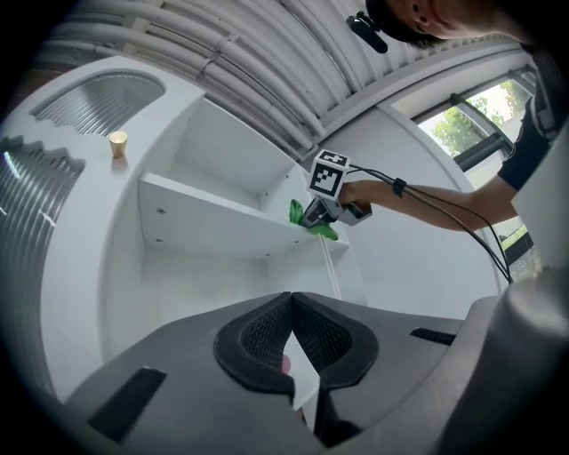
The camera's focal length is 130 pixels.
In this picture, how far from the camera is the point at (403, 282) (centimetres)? 64.9 cm
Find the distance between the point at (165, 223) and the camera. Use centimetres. 18.5 cm
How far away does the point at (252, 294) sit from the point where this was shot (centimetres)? 39.9 cm
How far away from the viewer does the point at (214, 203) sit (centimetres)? 17.6 cm
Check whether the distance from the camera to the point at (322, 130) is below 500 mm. no
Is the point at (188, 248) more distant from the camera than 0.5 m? no
